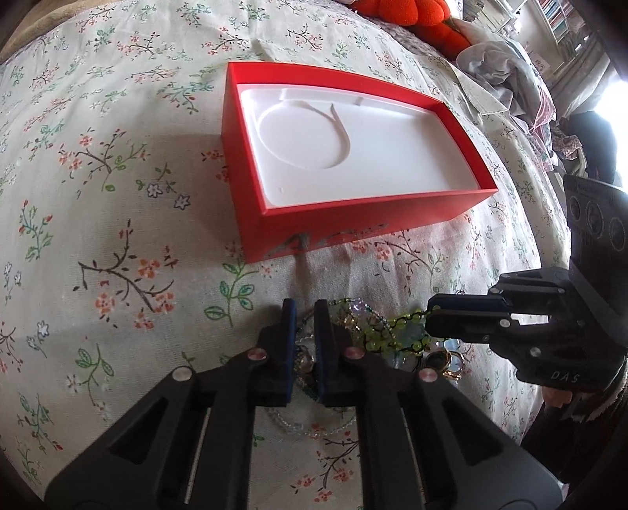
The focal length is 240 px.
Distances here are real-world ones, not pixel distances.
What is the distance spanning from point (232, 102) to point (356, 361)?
0.381ft

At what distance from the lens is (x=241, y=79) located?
102mm

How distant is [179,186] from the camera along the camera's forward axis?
118 mm

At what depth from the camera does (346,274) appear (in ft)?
0.442

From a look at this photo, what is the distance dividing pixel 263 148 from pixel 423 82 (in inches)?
16.16

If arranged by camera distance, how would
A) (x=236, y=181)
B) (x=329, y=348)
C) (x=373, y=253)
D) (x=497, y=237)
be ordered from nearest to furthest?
(x=329, y=348)
(x=236, y=181)
(x=373, y=253)
(x=497, y=237)

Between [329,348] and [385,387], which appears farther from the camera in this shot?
[329,348]

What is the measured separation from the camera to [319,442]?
9.8 centimetres

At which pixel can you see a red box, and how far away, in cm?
(251, 188), 7.8 cm

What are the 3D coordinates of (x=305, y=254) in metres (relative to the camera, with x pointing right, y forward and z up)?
(0.001, 0.132, -0.004)

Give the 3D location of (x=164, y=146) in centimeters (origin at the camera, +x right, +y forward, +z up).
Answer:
(-8.4, 12.0, 6.2)

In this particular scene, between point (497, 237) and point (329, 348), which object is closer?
point (329, 348)

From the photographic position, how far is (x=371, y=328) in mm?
128

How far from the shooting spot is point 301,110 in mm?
119

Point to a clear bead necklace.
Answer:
(353, 310)

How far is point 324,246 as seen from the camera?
0.134 m

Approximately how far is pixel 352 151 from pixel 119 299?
0.461ft

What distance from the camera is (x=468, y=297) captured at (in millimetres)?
123

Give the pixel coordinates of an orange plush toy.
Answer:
(416, 15)

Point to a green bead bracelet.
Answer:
(392, 333)

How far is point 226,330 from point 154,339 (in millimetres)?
35
